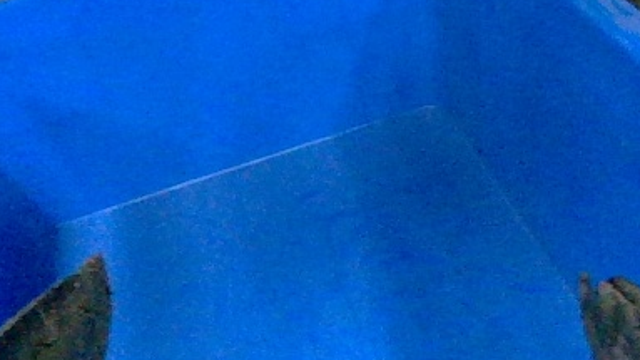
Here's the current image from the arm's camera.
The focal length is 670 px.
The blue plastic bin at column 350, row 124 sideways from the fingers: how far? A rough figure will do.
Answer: right 3 cm
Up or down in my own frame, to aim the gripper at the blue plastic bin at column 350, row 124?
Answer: down
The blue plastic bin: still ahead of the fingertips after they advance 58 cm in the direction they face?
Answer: no
